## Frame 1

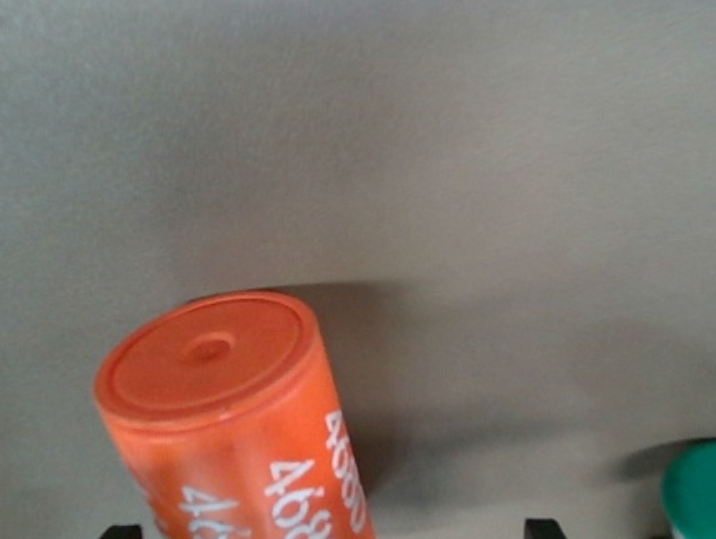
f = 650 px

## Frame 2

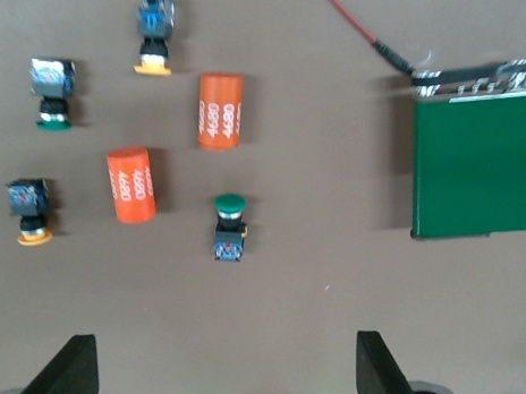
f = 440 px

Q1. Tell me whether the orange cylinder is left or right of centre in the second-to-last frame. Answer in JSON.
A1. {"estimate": "left"}

